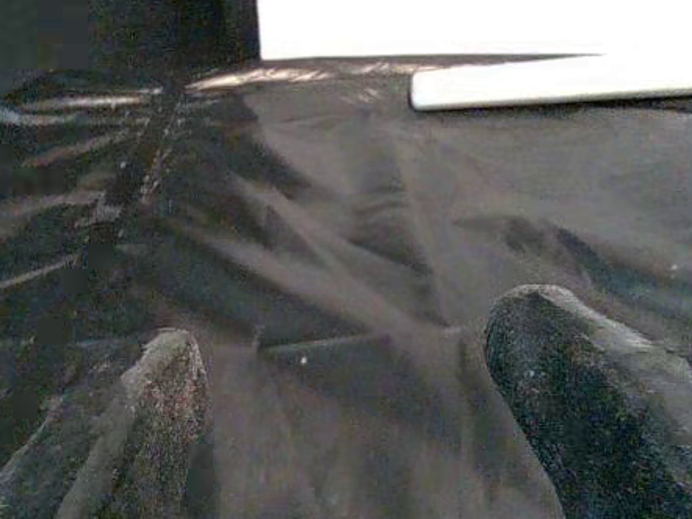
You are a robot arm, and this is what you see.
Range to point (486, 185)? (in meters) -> roughly 0.378 m
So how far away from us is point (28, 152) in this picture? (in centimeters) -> roughly 40.8 cm
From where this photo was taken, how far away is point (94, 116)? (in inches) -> roughly 17.8 in
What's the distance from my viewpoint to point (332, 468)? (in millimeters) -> roughly 214 mm
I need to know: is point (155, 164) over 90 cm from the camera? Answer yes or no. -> no
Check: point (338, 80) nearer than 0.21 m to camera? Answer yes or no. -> no
